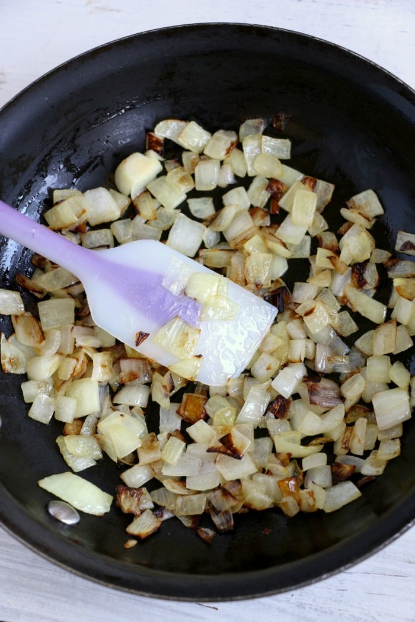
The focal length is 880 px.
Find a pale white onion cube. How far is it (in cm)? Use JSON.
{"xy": [77, 493], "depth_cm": 44.2}
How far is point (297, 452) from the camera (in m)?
0.45
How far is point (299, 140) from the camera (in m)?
0.51
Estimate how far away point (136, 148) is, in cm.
51.2
